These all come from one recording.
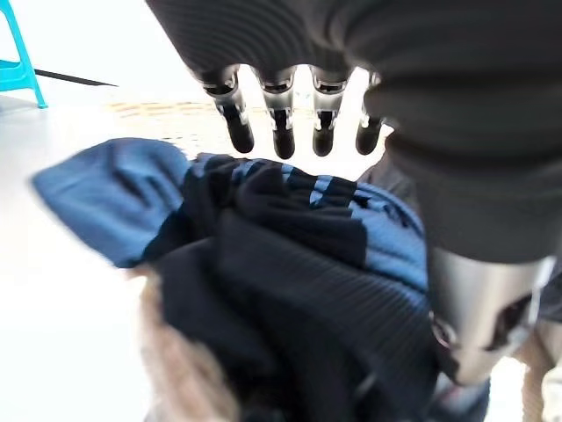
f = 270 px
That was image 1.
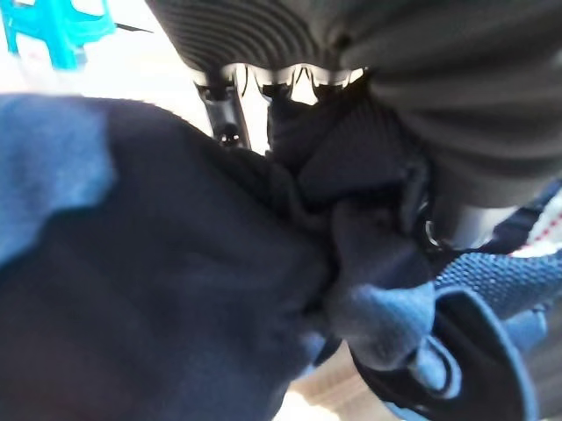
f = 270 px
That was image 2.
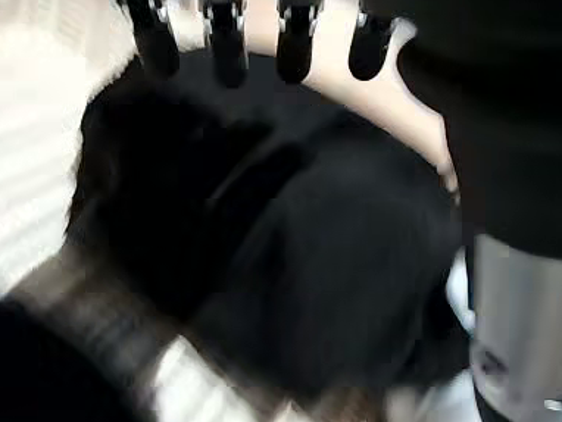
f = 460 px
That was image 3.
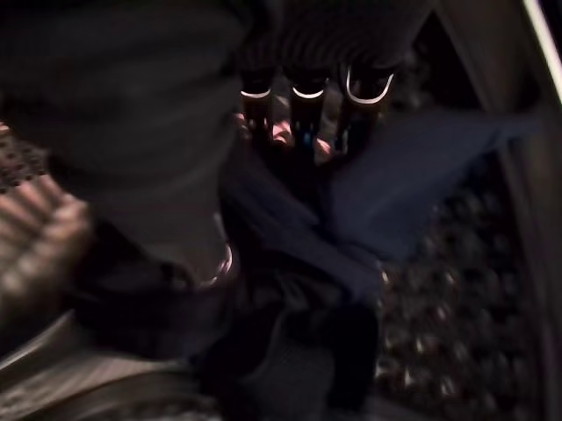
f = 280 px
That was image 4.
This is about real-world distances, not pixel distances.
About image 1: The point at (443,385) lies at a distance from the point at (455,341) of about 0.067 m.
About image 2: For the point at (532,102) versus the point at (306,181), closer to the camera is the point at (532,102).
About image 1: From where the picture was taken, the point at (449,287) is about 0.076 m away.
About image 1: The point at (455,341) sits 0.087 m from the camera.
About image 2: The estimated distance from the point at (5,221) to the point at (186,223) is 0.039 m.
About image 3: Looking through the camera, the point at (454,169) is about 0.072 m away.
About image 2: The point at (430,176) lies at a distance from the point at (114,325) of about 0.085 m.
